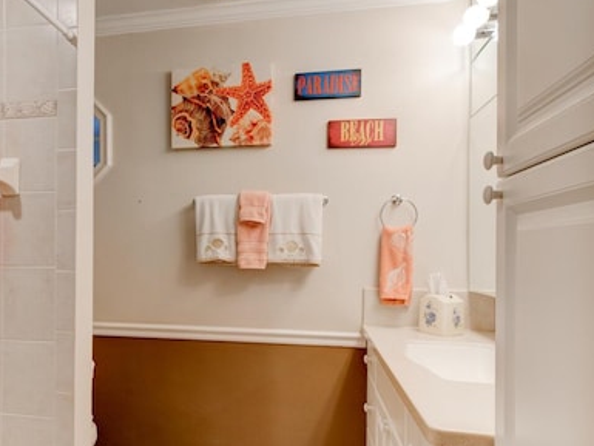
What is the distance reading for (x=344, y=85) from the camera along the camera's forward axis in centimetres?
216

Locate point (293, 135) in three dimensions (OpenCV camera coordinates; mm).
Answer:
(-35, -437, 2161)

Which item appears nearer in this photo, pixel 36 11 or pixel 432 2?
pixel 36 11

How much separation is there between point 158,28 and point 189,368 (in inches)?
70.3

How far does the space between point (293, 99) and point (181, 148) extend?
24.4 inches

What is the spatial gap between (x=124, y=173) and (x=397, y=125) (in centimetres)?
140

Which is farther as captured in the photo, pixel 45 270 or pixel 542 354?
pixel 45 270

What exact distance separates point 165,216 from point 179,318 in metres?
0.54

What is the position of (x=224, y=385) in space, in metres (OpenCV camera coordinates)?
(-0.38, 0.83, 2.09)

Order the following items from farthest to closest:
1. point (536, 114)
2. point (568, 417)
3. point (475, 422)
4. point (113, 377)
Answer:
point (113, 377), point (475, 422), point (536, 114), point (568, 417)

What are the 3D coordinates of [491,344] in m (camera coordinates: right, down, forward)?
(0.74, 0.48, 1.81)

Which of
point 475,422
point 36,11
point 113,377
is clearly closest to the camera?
point 475,422

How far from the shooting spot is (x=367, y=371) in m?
2.05

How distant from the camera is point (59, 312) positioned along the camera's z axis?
1261 mm

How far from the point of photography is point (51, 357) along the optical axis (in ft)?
4.13

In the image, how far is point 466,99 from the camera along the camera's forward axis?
2.18m

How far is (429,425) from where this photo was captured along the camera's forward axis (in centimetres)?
94

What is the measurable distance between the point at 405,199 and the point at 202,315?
1148 mm

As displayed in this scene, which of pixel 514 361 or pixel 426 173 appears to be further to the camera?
pixel 426 173

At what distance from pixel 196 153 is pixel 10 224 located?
3.43ft

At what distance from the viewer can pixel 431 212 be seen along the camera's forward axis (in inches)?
85.0

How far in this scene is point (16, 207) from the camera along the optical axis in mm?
1274

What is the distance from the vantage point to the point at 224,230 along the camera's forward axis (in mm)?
2068
